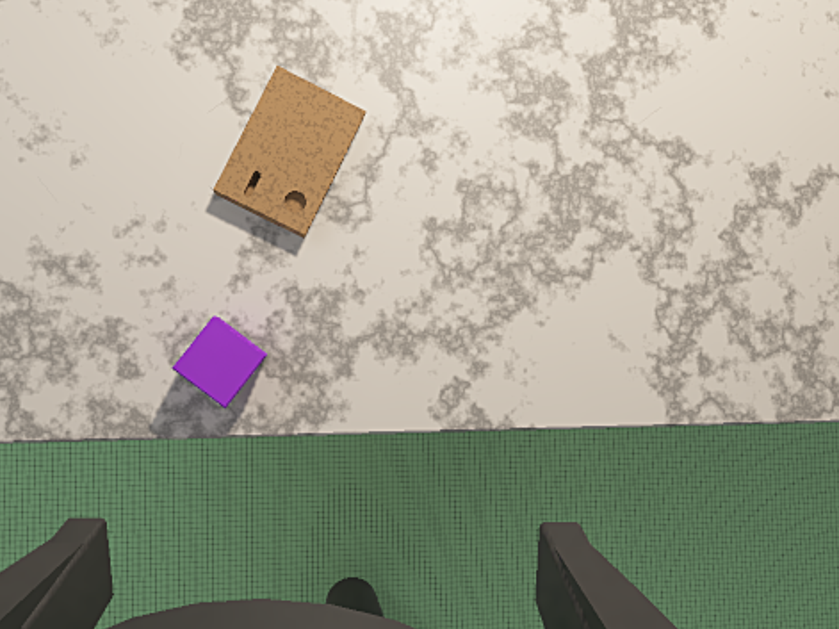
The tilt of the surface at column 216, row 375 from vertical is 90 degrees.
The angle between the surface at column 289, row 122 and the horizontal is 0 degrees.
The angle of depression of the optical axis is 78 degrees.
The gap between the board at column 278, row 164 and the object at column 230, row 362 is 7.4 cm.
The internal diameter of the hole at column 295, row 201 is 1.5 cm.
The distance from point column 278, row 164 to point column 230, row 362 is 13.7 cm.
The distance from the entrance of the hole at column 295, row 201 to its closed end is 0.7 cm.
